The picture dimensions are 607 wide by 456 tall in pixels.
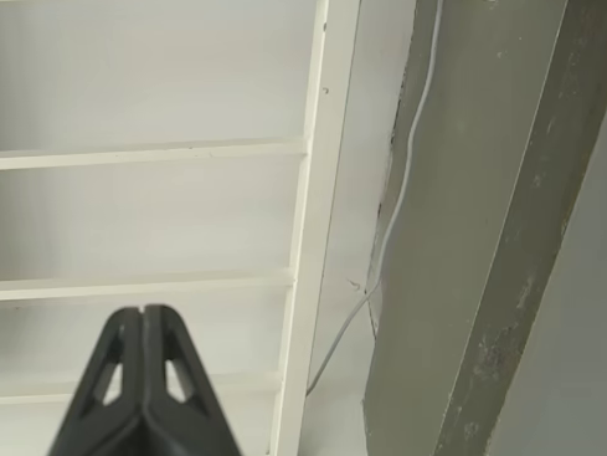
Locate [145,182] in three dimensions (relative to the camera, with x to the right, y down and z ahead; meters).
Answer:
(-0.257, -0.078, 1.005)

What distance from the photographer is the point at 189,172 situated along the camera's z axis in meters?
1.010

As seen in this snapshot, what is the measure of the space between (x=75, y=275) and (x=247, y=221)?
322 millimetres

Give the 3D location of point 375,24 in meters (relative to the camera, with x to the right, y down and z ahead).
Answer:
(0.096, -0.292, 0.969)

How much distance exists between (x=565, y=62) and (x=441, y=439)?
494mm

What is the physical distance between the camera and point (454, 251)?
2.772 ft

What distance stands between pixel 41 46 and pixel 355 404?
0.822 metres

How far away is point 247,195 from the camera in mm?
1061

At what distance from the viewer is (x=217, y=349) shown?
1139 millimetres

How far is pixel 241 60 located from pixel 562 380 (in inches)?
23.52

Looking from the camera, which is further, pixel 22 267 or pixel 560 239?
pixel 22 267

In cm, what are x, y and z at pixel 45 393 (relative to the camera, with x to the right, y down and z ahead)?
(-38.9, 25.7, 87.0)

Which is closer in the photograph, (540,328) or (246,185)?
(540,328)

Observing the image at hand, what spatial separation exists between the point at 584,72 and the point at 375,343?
1.841ft

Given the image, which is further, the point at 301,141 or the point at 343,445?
the point at 343,445

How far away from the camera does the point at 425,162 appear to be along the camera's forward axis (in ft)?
3.025

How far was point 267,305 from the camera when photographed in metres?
1.151

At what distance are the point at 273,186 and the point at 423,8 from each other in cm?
33.8

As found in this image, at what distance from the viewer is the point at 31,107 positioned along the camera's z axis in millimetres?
902

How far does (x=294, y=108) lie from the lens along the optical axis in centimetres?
100.9

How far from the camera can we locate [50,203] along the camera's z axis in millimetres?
976
